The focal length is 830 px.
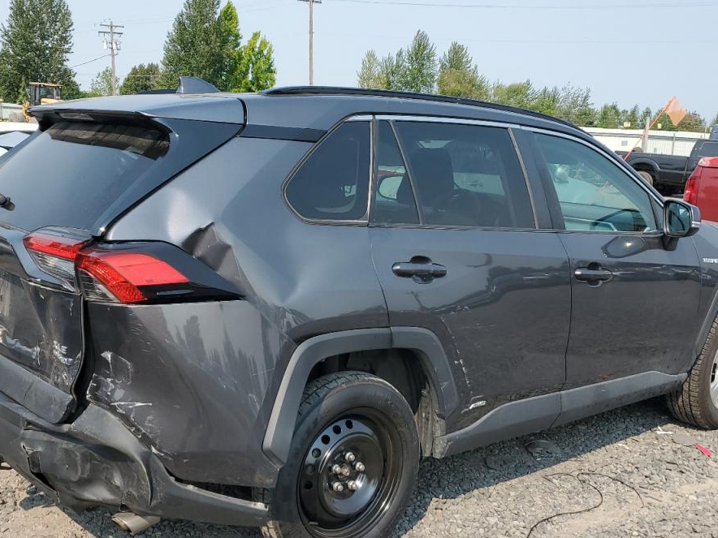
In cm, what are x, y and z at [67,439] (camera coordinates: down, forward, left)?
(57, 271, 97)

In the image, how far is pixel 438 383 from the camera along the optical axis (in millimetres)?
3367

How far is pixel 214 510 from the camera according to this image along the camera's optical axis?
2.82 m

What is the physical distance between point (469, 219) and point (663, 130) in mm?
75830

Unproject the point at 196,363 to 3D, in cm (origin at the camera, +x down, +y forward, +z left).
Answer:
(31, 266, 52)

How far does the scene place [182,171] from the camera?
2.82 m

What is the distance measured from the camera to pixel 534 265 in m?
3.69

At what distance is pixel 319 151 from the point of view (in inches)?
124

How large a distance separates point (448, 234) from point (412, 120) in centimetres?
51

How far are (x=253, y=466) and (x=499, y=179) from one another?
1.79 m

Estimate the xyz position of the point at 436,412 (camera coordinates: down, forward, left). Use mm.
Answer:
(602, 3446, -324)

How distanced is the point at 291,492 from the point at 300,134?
1317 mm

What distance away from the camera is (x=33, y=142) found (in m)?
3.53

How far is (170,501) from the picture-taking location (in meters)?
2.72

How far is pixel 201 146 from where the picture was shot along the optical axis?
288 cm

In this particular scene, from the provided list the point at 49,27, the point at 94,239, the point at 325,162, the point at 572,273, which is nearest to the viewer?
the point at 94,239

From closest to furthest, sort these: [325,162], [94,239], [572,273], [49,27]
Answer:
[94,239] < [325,162] < [572,273] < [49,27]

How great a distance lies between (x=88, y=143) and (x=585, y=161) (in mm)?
2507

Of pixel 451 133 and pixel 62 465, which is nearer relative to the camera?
pixel 62 465

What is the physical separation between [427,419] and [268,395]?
0.96 m

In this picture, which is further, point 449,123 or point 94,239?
point 449,123

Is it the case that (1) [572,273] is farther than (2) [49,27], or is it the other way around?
(2) [49,27]

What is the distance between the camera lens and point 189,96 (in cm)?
335
